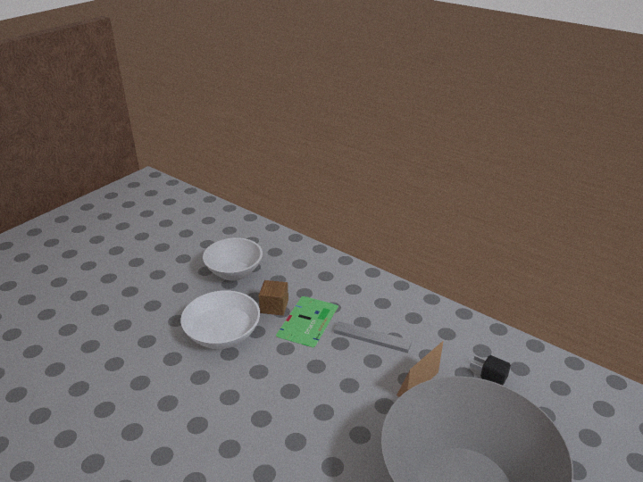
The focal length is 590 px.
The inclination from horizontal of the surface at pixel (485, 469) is 0 deg.
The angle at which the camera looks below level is 35 deg.
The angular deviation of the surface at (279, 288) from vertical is 89 deg.
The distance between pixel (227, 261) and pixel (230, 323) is 13.4 cm.
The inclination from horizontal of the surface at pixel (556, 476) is 61 deg.
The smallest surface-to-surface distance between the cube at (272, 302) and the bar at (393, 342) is 7.3 cm.
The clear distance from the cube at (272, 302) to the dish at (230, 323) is 0.5 cm.
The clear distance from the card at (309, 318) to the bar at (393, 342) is 1.3 cm.
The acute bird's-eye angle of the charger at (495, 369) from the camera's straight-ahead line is 56 deg.
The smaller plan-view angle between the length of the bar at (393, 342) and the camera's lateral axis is 22 deg.
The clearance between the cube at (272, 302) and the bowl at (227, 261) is 3.3 cm.
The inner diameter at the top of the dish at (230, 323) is 9.4 cm.
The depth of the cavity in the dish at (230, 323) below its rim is 1.8 cm.
